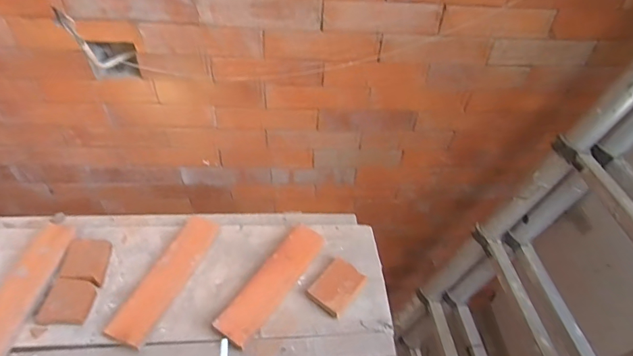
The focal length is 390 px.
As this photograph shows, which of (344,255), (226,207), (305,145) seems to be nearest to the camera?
(344,255)

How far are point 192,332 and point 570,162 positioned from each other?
770mm

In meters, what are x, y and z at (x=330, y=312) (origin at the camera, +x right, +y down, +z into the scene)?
(0.021, 0.208, 0.606)

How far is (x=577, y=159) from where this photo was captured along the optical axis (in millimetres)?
769

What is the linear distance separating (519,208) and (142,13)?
2.928ft

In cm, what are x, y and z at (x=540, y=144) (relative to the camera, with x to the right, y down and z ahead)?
(55.3, -8.2, 94.2)

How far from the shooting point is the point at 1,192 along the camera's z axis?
3.345ft

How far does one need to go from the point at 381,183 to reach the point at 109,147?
0.694m

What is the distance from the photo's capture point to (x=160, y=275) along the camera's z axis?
24.57 inches

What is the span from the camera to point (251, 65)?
796 millimetres

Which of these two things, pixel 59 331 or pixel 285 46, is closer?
pixel 59 331

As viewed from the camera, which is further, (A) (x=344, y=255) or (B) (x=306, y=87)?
(B) (x=306, y=87)

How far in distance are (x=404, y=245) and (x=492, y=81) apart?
59.7cm

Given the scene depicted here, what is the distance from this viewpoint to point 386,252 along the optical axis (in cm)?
127.0

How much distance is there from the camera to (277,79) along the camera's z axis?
2.707 ft

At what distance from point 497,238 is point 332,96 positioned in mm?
532

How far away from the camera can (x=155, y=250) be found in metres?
0.682

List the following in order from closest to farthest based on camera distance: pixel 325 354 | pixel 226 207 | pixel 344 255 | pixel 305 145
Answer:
pixel 325 354, pixel 344 255, pixel 305 145, pixel 226 207

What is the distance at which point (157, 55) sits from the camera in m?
0.770

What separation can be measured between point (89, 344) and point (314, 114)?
60.1 cm

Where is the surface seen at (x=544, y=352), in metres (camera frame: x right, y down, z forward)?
(0.458, 0.350, 0.779)

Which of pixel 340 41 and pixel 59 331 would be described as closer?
pixel 59 331

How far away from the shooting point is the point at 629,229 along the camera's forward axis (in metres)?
0.649
